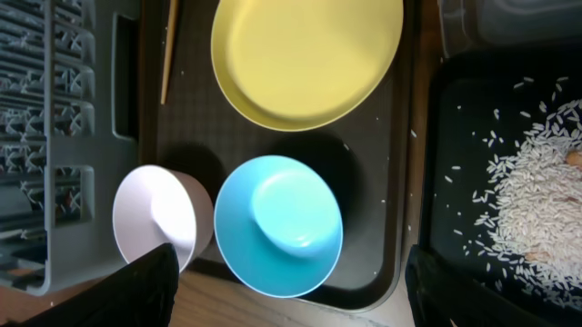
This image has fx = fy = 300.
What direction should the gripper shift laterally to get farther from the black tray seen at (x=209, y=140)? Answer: right
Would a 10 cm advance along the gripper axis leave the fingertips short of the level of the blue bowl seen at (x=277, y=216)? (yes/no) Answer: yes
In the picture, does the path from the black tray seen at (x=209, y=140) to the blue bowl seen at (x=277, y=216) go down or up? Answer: down
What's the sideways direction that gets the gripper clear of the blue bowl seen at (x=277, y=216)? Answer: right
